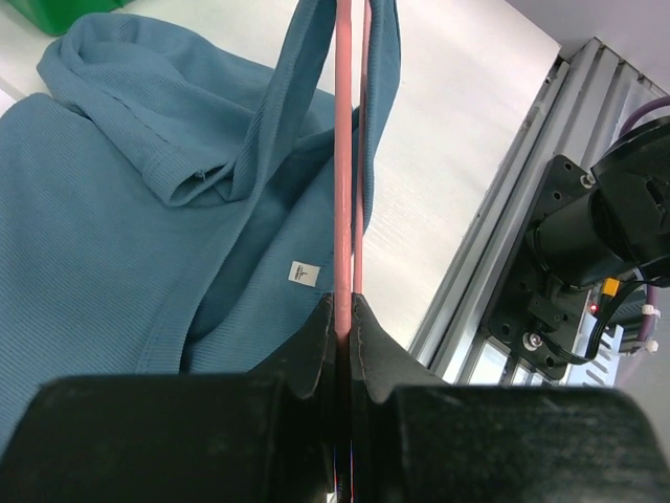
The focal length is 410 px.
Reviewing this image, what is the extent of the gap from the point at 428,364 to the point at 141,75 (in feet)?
0.825

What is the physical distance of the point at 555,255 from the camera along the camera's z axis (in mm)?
301

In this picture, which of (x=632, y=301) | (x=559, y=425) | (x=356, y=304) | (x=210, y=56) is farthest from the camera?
(x=632, y=301)

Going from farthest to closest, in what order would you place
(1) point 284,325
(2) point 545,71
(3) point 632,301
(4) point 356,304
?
1. (2) point 545,71
2. (3) point 632,301
3. (1) point 284,325
4. (4) point 356,304

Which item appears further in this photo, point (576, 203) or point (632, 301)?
point (632, 301)

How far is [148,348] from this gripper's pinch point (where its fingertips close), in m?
0.102

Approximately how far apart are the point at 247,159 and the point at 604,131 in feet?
1.282

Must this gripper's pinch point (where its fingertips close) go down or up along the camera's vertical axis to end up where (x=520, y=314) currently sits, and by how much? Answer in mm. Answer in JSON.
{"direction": "down", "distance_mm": 27}

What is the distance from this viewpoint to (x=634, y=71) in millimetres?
476

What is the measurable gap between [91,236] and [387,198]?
0.640 feet

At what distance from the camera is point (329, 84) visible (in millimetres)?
320

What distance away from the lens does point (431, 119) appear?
35.1cm

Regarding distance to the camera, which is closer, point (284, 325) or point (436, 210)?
point (284, 325)

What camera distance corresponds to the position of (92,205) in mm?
197

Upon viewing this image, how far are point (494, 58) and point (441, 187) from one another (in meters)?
0.180

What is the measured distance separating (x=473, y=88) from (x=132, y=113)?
0.301m

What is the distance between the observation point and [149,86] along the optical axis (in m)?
0.228

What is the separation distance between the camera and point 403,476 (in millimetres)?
32

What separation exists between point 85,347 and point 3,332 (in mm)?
30

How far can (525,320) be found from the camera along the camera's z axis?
298 mm

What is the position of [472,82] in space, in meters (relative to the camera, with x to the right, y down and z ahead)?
(0.126, -0.161, 0.386)

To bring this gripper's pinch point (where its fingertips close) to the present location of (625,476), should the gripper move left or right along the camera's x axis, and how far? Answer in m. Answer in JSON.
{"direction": "right", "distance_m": 0.019}

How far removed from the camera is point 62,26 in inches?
10.28

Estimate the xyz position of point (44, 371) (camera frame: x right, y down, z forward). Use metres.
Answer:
(-0.126, 0.051, 0.171)

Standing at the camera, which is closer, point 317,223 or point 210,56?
point 317,223

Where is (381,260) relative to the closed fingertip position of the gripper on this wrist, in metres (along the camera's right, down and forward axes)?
(0.028, -0.013, 0.139)

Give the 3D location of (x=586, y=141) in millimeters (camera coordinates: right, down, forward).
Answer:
(247, -110, 406)
